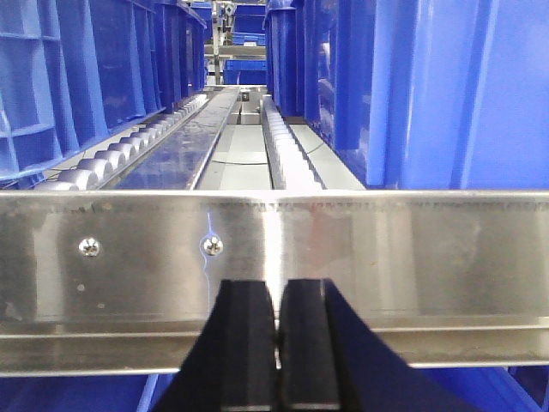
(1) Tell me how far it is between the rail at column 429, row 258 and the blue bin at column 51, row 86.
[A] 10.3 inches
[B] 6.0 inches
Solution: A
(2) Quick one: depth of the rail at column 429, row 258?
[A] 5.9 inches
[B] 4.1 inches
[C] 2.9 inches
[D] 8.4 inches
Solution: D
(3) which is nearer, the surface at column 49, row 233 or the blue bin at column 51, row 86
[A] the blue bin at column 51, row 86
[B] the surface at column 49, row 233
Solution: B
